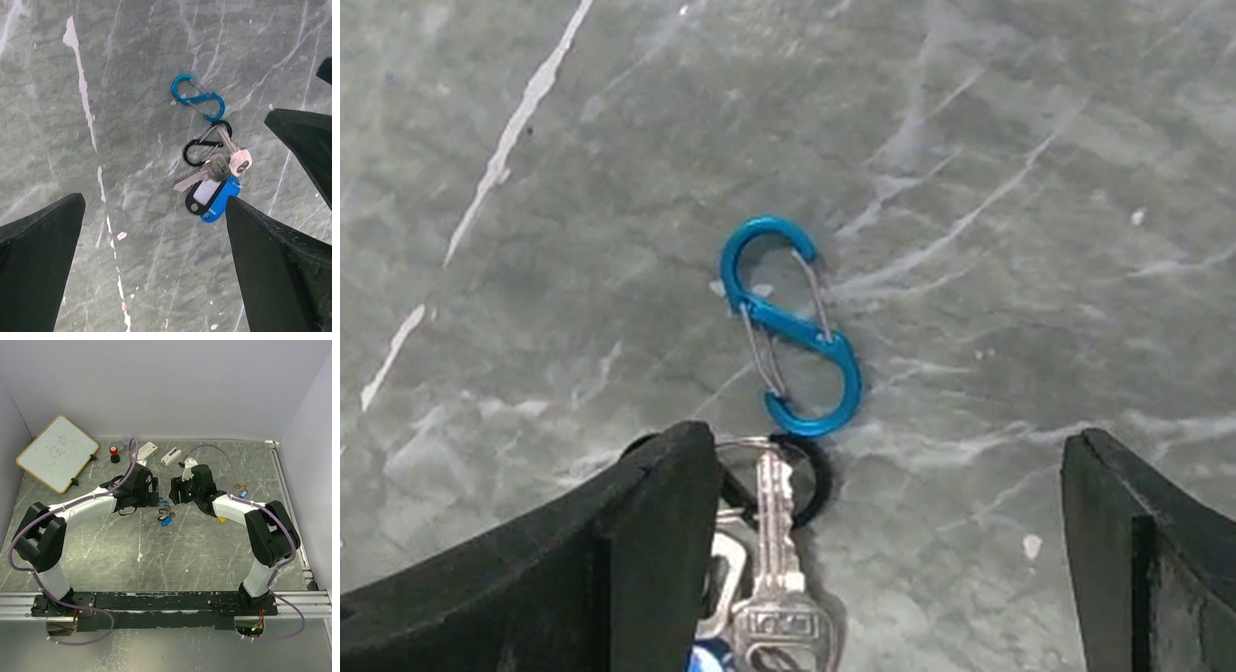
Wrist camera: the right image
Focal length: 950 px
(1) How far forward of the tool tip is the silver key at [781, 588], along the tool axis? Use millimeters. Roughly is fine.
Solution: 8 millimeters
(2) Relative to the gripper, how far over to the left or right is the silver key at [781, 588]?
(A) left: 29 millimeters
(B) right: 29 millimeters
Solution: A
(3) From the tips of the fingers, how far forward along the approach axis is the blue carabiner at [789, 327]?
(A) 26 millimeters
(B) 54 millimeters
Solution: B
